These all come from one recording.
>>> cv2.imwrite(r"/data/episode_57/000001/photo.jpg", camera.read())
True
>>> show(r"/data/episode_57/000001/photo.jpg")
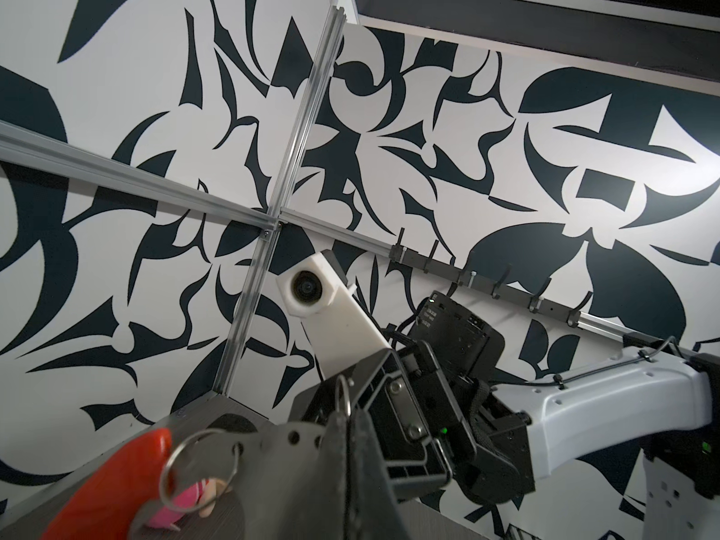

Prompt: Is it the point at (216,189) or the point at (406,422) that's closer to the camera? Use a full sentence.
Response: Of the point at (216,189) and the point at (406,422), the one in front from the camera's view is the point at (406,422).

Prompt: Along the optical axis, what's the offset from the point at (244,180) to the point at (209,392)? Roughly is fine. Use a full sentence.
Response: The point at (209,392) sits deeper in the scene than the point at (244,180), by 0.12 m.

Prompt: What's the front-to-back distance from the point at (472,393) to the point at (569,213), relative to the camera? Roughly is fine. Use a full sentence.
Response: The extra depth of the point at (569,213) over the point at (472,393) is 0.42 m.

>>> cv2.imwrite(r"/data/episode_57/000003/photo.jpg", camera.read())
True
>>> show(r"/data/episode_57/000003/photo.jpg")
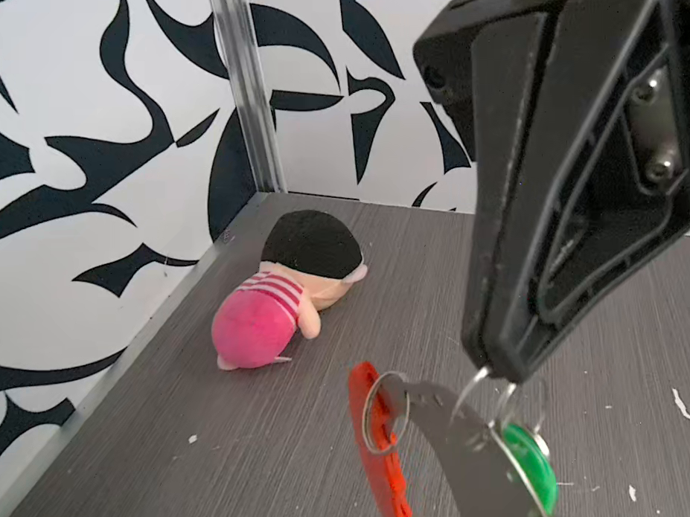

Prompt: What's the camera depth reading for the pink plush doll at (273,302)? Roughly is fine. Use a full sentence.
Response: From where the picture was taken, the pink plush doll at (273,302) is about 0.52 m away.

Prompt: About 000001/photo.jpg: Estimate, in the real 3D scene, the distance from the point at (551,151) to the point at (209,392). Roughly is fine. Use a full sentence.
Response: distance from the point at (551,151) to the point at (209,392) is roughly 0.96 m

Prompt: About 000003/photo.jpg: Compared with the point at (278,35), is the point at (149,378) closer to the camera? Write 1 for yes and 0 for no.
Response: 1

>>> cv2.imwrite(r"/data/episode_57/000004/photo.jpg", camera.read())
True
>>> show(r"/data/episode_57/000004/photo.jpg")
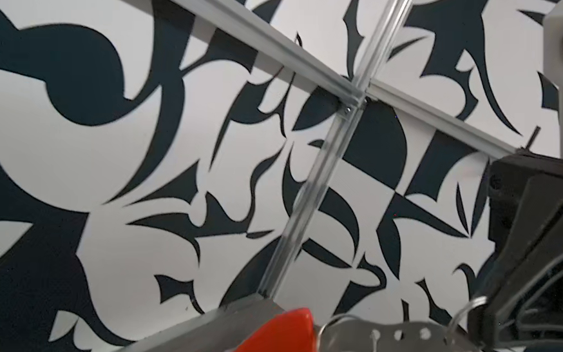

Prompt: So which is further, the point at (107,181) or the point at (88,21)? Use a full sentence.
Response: Depth comparison of the point at (107,181) and the point at (88,21): the farther is the point at (107,181).

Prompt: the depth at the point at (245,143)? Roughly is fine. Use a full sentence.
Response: The point at (245,143) lies at roughly 0.65 m from the camera.

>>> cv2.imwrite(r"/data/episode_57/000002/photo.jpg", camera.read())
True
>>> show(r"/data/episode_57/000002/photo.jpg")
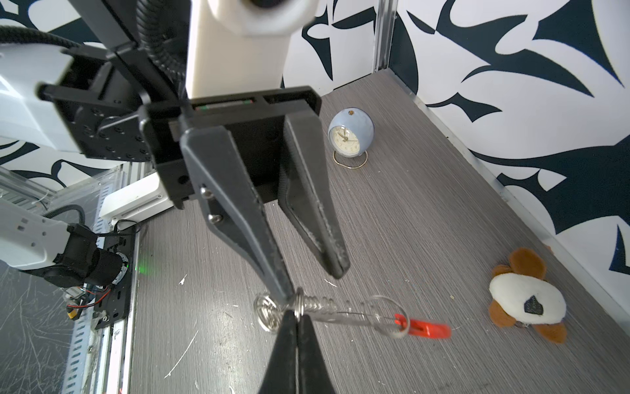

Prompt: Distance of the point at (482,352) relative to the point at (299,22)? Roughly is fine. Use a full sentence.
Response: The point at (299,22) and the point at (482,352) sit about 0.42 m from each other.

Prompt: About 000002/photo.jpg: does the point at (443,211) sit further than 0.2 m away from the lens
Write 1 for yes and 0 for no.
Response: 1

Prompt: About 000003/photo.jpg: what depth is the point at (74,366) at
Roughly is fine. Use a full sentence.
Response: The range from the camera to the point at (74,366) is 0.56 m.

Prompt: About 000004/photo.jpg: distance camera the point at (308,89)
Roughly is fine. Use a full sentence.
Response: The point at (308,89) appears at a camera distance of 0.73 m.

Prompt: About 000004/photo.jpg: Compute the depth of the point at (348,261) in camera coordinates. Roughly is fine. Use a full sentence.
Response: As far as I can tell, the point at (348,261) is 0.87 m from the camera.

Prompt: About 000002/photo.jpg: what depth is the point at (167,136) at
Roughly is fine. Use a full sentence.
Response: In camera coordinates, the point at (167,136) has a depth of 0.11 m.

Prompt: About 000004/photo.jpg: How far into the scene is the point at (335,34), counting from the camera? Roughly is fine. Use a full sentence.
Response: The depth of the point at (335,34) is 0.72 m.

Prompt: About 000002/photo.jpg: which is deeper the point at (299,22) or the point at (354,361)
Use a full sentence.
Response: Given the point at (299,22) and the point at (354,361), the farther one from the lens is the point at (354,361).

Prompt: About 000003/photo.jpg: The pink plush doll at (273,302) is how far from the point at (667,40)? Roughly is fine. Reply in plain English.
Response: Straight-line distance, the point at (667,40) to the pink plush doll at (273,302): 0.45 m.

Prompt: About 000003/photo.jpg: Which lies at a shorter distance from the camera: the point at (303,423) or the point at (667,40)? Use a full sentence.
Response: Of the point at (303,423) and the point at (667,40), the one in front from the camera's view is the point at (667,40).

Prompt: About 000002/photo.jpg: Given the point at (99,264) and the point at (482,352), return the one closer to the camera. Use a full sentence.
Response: Between the point at (99,264) and the point at (482,352), the lens is nearest to the point at (482,352).

